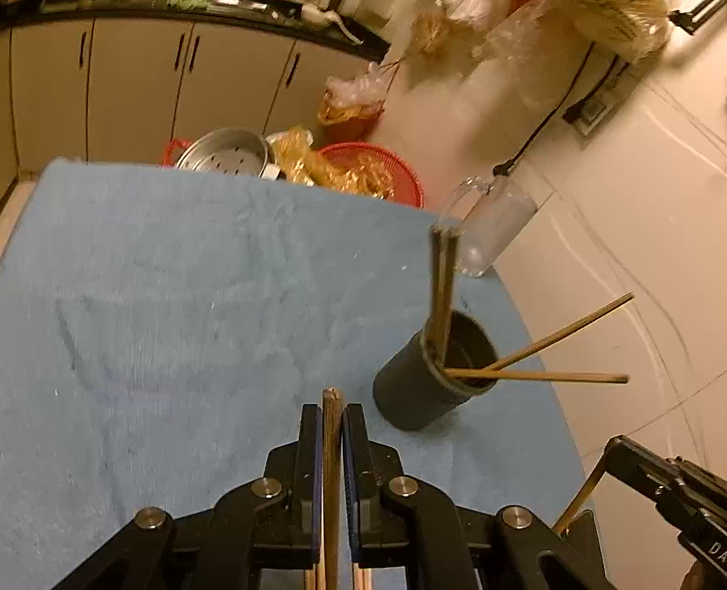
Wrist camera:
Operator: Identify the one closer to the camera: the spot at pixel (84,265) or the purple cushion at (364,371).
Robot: Not in view
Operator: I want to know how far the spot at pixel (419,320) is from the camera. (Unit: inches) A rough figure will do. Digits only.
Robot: 18
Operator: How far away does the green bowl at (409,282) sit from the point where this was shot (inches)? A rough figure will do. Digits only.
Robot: Not in view
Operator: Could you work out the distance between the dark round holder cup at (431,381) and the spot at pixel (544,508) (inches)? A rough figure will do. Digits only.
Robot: 10
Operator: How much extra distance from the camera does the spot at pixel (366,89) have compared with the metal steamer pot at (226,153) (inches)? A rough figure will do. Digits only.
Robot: 12
